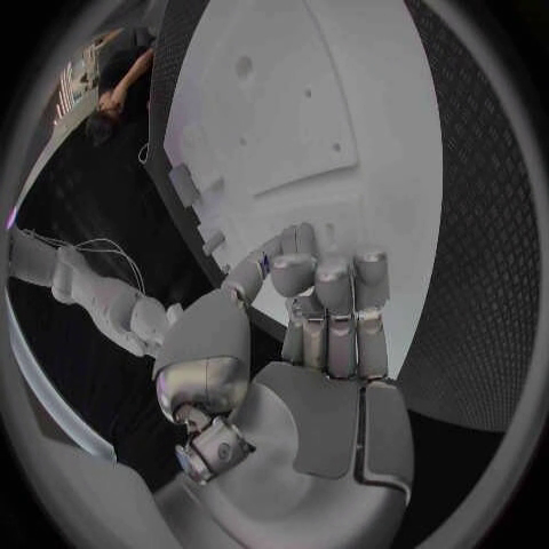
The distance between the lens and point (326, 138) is 3.1 in.
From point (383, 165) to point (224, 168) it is 6.2 in.
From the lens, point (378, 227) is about 3.7 in away.
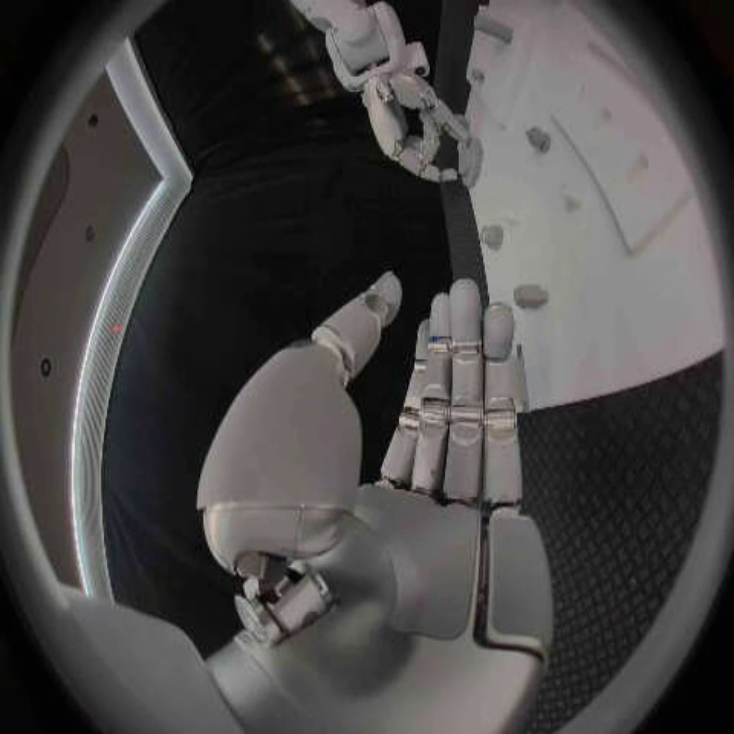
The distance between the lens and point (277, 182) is 34.9 in.
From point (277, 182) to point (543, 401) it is 50.9 in.
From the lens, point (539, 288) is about 5.3 in away.
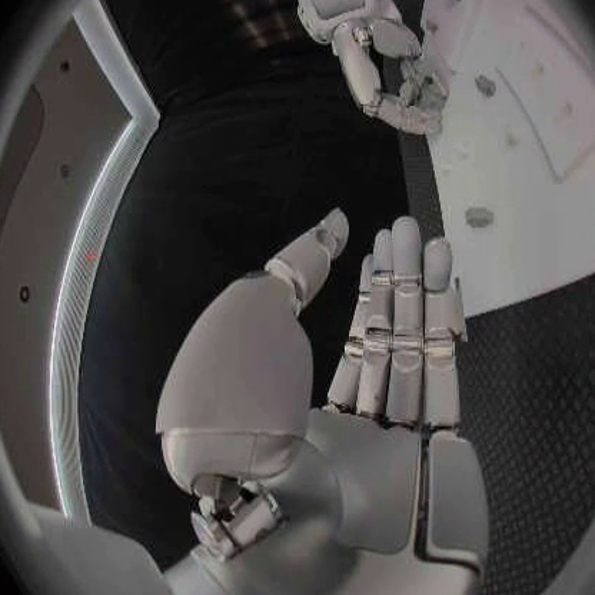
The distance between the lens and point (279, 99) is 37.4 in.
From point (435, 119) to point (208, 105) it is 62.5 in.
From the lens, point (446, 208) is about 7.9 in away.
